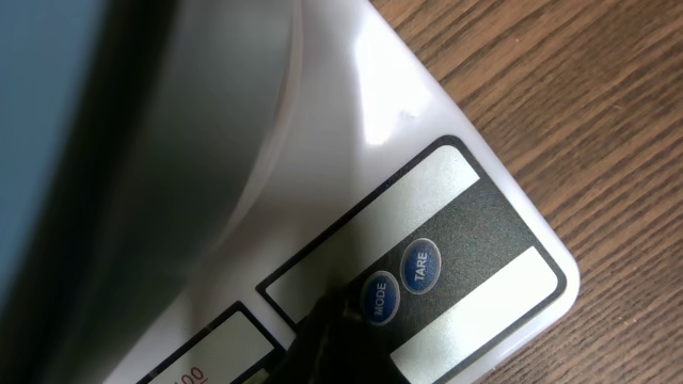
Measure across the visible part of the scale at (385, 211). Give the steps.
Real size ~ 8.9 cm
Edges: (243, 196), (531, 338)
Size in pixels = sqrt((531 - 243)**2 + (338 - 196)**2) = 321 px
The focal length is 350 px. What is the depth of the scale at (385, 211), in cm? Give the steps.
Distance = focal length * real size / size in pixels = 350 * 8.9 / 321 = 9.7 cm
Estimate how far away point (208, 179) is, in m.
0.10
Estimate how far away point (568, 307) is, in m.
0.10
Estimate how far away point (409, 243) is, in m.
0.09
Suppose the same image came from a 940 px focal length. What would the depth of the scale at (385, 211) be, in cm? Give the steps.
Distance = focal length * real size / size in pixels = 940 * 8.9 / 321 = 26.1 cm
